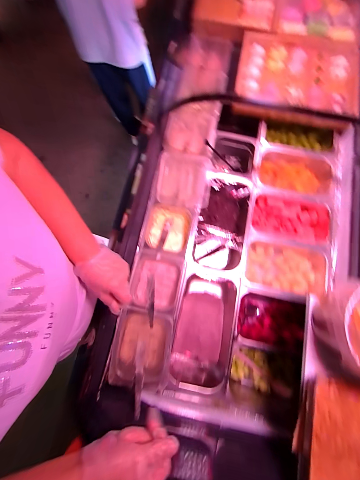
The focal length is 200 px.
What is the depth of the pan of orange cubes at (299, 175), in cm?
71.4
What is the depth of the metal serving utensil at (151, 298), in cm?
59.9
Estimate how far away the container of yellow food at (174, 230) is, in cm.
66.9
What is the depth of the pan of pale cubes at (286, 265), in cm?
65.1
